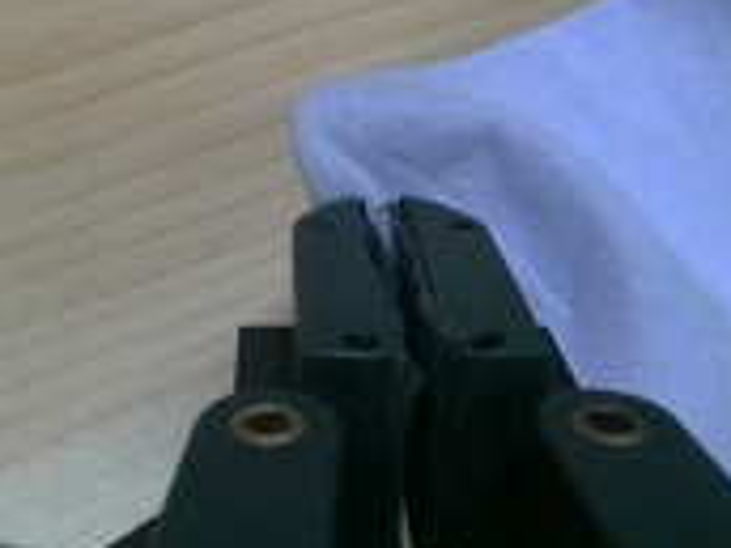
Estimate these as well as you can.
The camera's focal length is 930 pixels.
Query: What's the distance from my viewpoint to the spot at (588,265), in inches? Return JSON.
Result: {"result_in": 5.3}
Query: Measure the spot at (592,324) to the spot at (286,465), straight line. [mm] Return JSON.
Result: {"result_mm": 77}
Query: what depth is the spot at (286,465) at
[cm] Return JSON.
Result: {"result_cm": 6.9}
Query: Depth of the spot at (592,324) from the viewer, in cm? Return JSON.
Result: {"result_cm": 13.5}
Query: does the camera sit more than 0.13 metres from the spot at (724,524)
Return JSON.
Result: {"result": false}
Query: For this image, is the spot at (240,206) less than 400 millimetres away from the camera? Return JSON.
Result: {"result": true}
